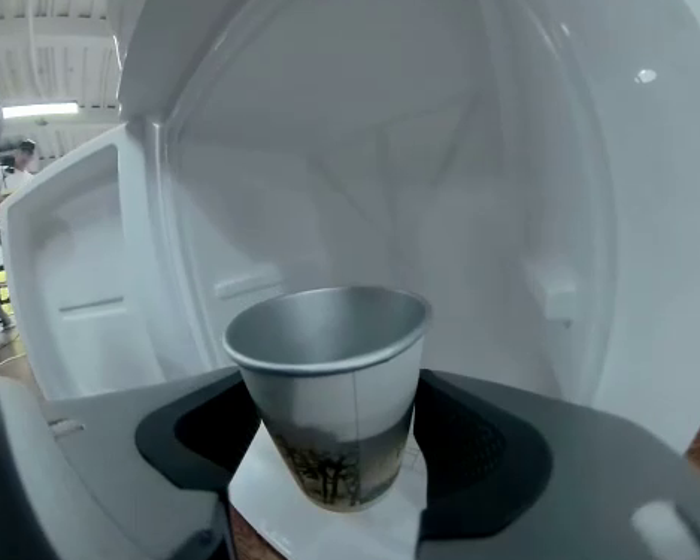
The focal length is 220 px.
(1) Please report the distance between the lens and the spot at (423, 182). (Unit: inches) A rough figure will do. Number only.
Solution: 8
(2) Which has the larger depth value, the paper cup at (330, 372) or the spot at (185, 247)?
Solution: spot at (185, 247)
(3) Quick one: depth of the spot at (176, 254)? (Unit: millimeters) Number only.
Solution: 166
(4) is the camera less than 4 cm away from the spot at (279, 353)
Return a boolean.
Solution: False
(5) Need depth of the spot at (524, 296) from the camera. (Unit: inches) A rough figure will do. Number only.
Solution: 7
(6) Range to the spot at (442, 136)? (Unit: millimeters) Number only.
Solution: 174
